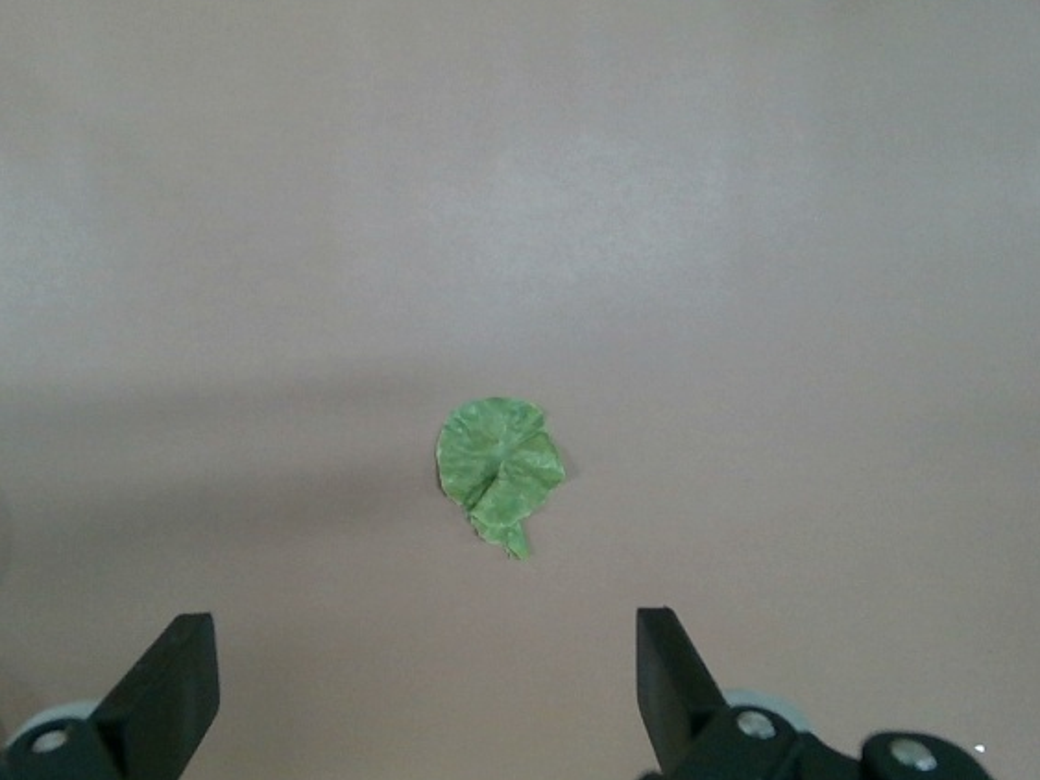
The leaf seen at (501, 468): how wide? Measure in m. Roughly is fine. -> 0.10 m
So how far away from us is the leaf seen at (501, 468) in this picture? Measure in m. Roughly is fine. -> 0.62 m
